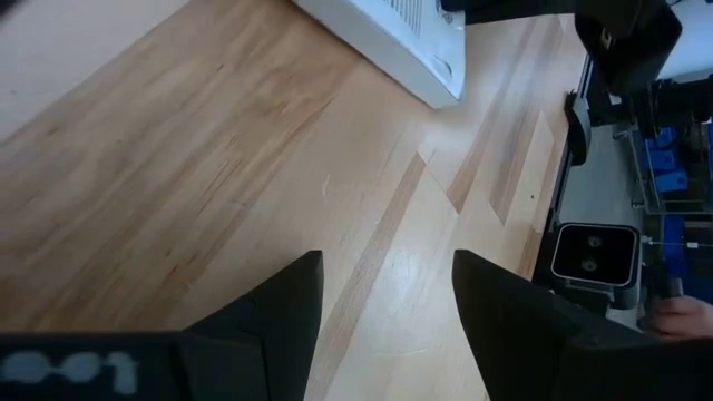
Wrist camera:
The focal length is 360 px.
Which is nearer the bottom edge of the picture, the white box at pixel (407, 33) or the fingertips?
The fingertips.
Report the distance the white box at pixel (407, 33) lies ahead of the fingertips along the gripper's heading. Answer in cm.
Approximately 4.4 cm.
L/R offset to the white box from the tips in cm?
0.7 cm to the right.
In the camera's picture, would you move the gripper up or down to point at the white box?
Up.
